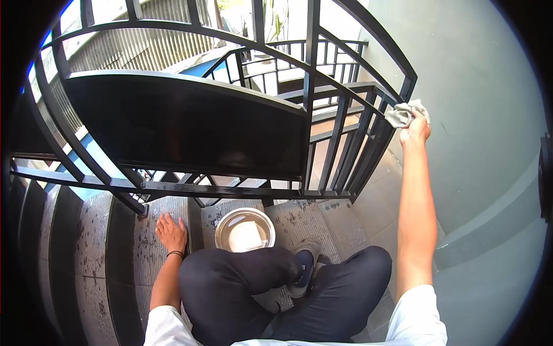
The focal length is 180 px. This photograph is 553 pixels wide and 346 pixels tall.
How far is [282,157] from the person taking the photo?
615 millimetres

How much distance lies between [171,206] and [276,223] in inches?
21.22

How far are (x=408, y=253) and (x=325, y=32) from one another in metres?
0.490

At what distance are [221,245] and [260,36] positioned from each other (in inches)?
26.75

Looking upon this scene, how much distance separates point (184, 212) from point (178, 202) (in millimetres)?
61

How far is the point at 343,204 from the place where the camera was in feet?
3.807

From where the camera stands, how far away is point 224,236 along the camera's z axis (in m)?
0.661

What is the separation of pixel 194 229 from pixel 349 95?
2.386 ft

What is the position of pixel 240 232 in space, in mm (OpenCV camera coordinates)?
(-168, 223, 690)

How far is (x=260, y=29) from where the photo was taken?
0.253m

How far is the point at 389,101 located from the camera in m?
0.598

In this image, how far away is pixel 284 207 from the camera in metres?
0.976

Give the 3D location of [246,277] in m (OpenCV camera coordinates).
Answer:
(-0.071, 0.206, 0.320)

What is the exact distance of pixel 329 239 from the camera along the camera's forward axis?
859mm

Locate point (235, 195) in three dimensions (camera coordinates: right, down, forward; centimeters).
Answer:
(-21.0, 7.9, 79.5)

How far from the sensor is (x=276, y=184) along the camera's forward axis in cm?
139.7

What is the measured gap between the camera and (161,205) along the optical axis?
619 millimetres
